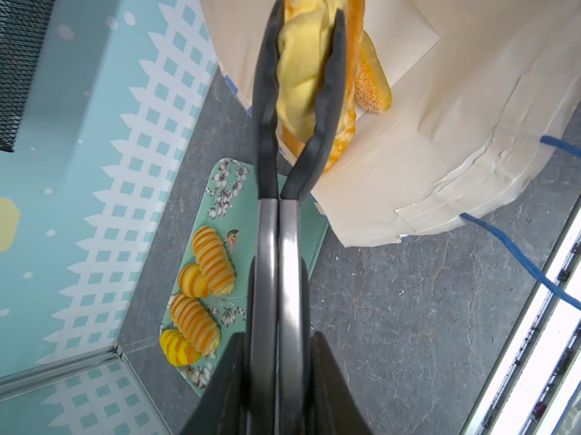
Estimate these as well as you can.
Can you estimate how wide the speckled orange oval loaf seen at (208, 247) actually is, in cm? 6.1 centimetres.
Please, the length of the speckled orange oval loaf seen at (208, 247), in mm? 145 millimetres.
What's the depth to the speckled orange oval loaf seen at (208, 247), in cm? 50.6 centimetres.
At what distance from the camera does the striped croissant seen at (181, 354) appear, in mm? 506 millimetres.
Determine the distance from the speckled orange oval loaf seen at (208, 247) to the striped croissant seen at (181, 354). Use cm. 21.7 centimetres.
